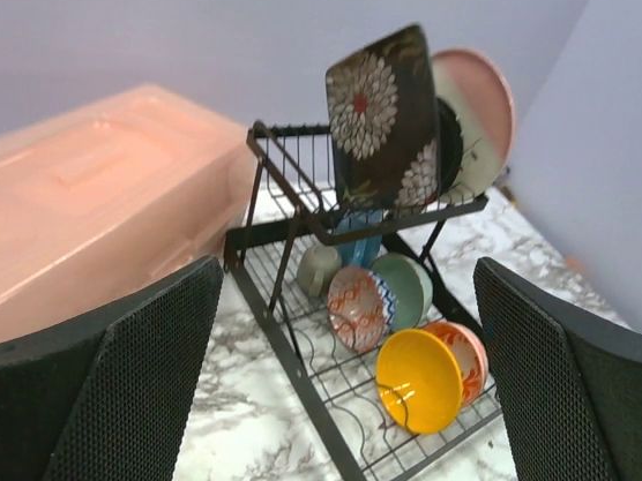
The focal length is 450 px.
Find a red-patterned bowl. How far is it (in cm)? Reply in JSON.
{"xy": [468, 348], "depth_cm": 57.2}
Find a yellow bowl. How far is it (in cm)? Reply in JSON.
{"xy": [418, 374], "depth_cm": 57.7}
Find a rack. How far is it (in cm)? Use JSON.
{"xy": [331, 377], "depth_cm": 61.0}
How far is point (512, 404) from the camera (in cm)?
11.1
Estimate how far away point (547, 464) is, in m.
0.09
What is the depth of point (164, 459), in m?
0.11
